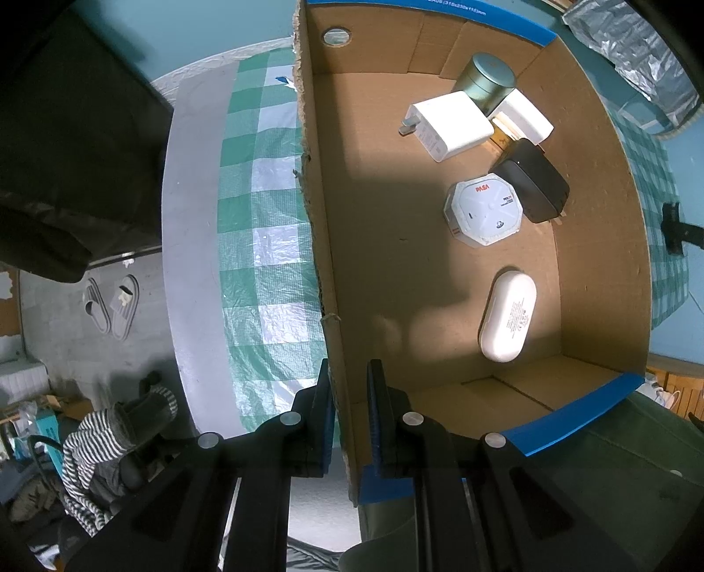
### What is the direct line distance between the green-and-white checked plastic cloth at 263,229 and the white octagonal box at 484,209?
171 mm

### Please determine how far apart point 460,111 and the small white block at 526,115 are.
63 mm

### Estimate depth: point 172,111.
611 mm

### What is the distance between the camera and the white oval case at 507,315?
180 mm

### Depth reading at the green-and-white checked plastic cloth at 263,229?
196 mm

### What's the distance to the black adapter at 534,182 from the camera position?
164 mm

